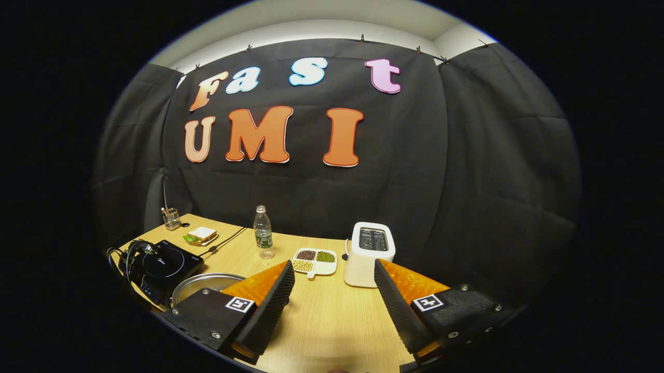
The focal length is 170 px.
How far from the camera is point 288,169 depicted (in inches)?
28.90

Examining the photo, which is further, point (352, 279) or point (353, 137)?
point (353, 137)

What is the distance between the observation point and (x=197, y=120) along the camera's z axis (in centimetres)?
64.8

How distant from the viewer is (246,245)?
635 millimetres

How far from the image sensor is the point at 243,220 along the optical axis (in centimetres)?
83.1

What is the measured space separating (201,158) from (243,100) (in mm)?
425

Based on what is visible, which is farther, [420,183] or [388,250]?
[420,183]

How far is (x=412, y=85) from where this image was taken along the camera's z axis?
1.872ft

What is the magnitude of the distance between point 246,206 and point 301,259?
17.92 inches

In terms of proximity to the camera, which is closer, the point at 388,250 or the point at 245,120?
the point at 388,250

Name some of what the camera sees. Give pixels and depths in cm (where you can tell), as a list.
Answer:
- glass holder [170, 218]
- water bottle [263, 233]
- pot [207, 282]: 32.2 cm
- plate [212, 239]: 62.8 cm
- white toaster [368, 254]: 36.0 cm

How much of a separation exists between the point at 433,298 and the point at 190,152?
45.51 inches

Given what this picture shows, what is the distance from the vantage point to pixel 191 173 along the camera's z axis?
752 millimetres

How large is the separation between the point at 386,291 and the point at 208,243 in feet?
2.486

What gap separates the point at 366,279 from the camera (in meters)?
0.387

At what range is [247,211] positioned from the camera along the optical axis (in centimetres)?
81.1

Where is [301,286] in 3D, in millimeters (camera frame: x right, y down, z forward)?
(-79, 272, 430)

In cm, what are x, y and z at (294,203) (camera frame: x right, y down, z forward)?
(-15.9, 0.2, 78.2)
